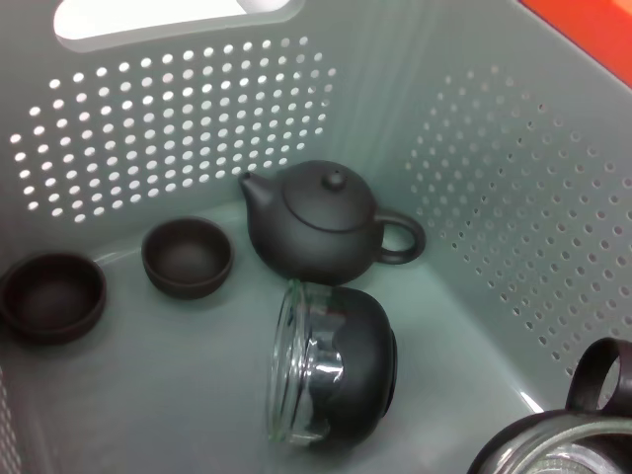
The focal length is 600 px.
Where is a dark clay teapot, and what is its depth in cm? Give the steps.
Pixel: (316, 232)
Opposite edges: (250, 237), (391, 210)
Size in the image = √((391 - 250)² + (237 - 210)²) = 144 px
Real size ≈ 8.6 cm
Depth = focal length · real size / size in the image = 600 · 8.6 / 144 = 35.8 cm
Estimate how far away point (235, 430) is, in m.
0.293
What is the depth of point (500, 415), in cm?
32.7
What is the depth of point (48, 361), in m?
0.296
